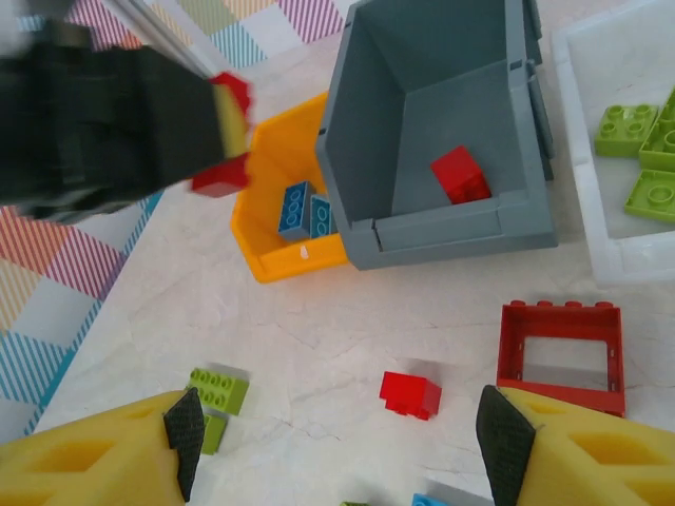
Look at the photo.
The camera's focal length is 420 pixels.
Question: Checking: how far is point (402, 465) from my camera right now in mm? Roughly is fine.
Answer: 285

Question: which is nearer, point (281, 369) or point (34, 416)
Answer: point (281, 369)

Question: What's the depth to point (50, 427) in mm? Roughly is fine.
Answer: 546

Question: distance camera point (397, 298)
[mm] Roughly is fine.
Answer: 352

